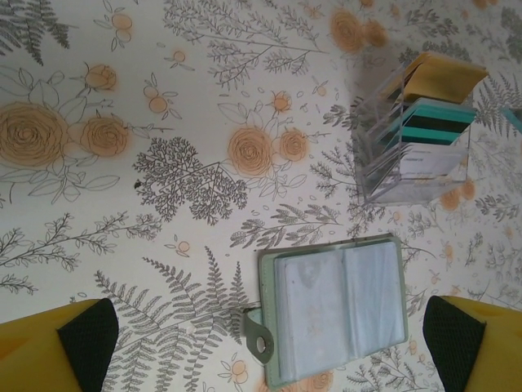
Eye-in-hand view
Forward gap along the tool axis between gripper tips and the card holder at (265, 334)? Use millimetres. Roughly 72 mm.
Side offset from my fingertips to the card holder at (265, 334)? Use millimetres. Left by 1 mm.
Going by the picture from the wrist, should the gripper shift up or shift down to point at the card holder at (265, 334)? Down.
